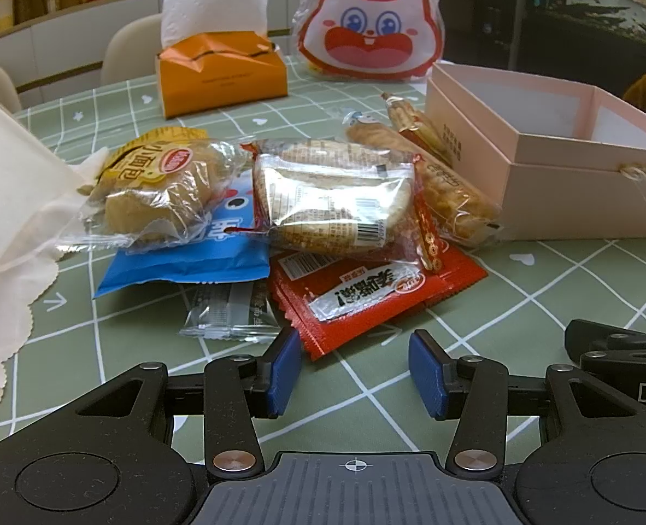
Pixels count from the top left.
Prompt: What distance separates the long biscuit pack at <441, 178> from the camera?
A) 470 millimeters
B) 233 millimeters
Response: B

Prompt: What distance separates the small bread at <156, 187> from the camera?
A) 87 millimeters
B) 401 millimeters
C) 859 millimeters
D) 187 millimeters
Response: D

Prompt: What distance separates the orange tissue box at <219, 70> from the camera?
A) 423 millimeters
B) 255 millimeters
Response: A

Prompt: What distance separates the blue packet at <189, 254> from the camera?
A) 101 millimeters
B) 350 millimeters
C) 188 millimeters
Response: C

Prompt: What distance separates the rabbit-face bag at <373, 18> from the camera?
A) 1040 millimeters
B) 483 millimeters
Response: B

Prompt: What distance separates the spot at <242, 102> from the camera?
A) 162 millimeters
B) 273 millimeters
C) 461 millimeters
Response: C

